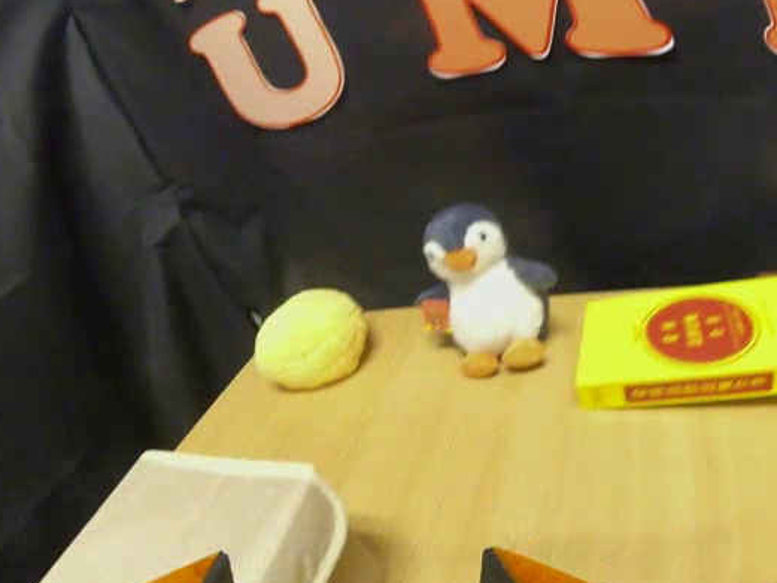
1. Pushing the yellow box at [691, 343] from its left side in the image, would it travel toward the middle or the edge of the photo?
the edge
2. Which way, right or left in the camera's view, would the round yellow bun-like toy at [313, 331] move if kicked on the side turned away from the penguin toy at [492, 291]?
right
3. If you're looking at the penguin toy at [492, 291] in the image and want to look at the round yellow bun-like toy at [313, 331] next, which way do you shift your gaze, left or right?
left
